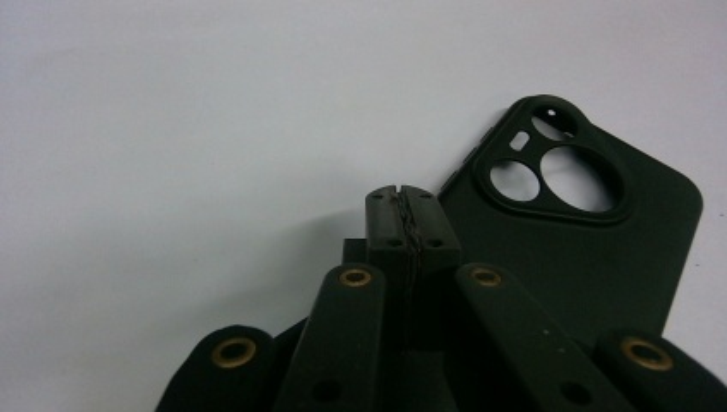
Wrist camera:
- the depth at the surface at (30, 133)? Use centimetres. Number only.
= 13.3
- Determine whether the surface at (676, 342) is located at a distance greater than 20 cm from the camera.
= No.
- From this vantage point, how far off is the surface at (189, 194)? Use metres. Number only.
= 0.126
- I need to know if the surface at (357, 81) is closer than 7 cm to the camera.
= No.
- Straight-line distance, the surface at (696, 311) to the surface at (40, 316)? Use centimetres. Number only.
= 20.0
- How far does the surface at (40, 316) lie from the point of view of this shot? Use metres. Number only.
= 0.103
